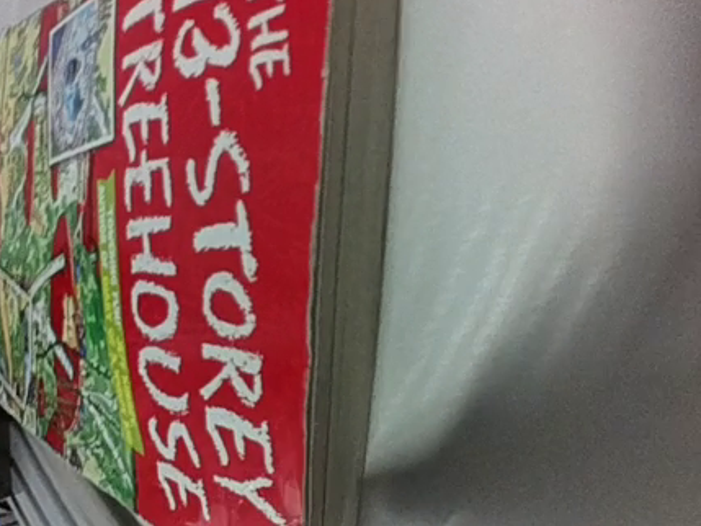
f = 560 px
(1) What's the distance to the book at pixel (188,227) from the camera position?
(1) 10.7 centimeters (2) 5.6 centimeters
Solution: 1
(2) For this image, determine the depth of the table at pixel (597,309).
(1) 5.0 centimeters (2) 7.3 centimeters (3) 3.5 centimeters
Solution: 2
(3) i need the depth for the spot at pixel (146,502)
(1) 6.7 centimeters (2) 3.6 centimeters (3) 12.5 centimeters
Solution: 3
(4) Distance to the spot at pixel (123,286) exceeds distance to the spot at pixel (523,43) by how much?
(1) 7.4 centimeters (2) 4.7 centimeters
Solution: 2
